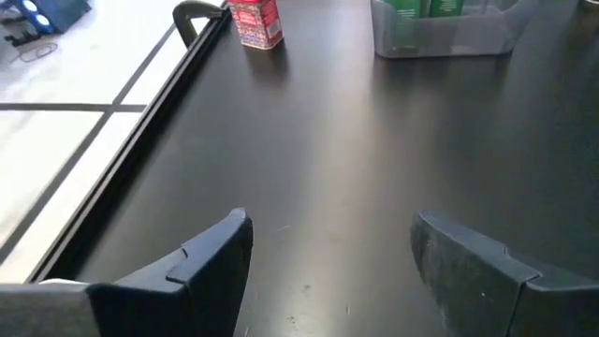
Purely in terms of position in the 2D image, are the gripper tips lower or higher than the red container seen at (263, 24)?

lower

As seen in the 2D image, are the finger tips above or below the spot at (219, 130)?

below

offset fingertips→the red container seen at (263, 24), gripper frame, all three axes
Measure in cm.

left by 7.0, up by 10.9, forward by 40.7

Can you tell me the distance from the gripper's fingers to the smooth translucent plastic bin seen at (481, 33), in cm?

39.3

